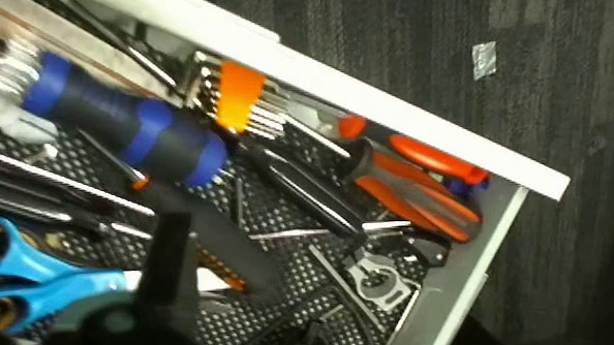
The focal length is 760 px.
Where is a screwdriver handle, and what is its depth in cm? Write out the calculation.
Pixel: (150, 131)
Edge pixels: (33, 85), (221, 166)
Apparent span = sqrt((221 - 33)^2 + (166 - 85)^2) = 205 px
True span ≈ 10.3 cm
Depth = focal length * true span / apparent span = 760 * 10.3 / 205 = 38.2 cm
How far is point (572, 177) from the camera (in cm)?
141.5
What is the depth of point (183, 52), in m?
0.399
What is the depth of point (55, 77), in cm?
35.6
